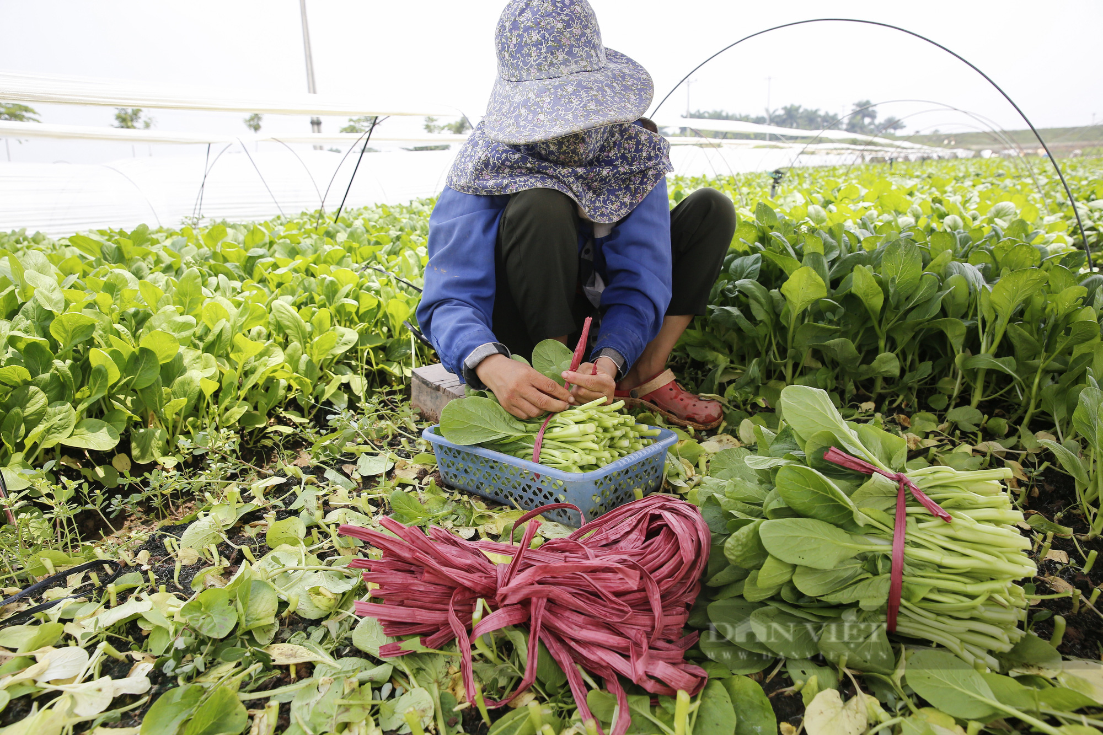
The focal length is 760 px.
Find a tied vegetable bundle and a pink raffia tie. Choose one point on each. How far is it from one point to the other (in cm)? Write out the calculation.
Tied vegetable bundle: at (845, 548), depth ≈ 84.2 cm
Pink raffia tie: at (899, 520), depth ≈ 84.8 cm
Offset across the image ≈ 7.0 cm
Depth offset = 84.8 - 84.2 = 0.6 cm
Straight-line distance = sqrt(offset across the image^2 + depth offset^2) = sqrt(7.0^2 + 0.6^2) = 7.0 cm
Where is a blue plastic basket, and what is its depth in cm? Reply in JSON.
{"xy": [549, 479], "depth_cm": 110.8}
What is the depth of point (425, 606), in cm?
91.6
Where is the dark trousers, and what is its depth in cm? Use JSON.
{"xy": [557, 264], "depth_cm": 128.0}
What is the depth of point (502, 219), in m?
1.30
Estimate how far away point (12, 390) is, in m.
1.22
